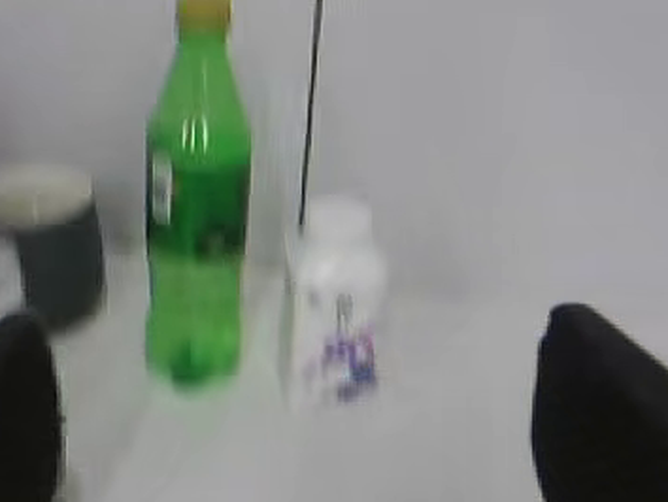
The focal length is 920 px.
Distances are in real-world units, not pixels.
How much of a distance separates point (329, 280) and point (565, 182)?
0.21 metres

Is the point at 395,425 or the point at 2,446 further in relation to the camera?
the point at 395,425

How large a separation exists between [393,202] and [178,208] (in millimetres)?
208

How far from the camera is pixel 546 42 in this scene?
0.60m

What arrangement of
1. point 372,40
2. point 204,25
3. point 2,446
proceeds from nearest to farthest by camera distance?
point 2,446, point 204,25, point 372,40

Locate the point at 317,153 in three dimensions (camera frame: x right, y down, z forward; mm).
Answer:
(-11, -69, 655)

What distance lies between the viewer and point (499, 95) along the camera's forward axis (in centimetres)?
61.9

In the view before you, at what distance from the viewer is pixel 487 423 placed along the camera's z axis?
0.58m

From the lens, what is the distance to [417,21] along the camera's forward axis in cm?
60.0

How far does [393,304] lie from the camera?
0.68 meters

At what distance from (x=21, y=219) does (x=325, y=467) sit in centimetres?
24.7

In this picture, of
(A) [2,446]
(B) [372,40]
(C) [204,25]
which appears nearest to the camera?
(A) [2,446]

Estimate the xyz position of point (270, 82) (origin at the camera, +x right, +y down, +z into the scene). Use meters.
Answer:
(-0.044, -0.117, 0.632)

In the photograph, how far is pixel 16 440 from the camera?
0.10 m

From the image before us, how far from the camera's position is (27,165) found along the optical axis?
0.69 m

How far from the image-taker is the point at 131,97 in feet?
2.14

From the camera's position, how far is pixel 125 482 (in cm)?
52.0

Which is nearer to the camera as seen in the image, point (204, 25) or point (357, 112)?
point (204, 25)

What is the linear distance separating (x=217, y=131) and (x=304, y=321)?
0.13 m

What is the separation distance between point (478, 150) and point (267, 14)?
17.3 cm

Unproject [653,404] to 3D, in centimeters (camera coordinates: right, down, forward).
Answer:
(3.1, 1.5, 9.4)

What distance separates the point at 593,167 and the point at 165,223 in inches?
11.92

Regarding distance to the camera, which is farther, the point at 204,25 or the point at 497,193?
the point at 497,193
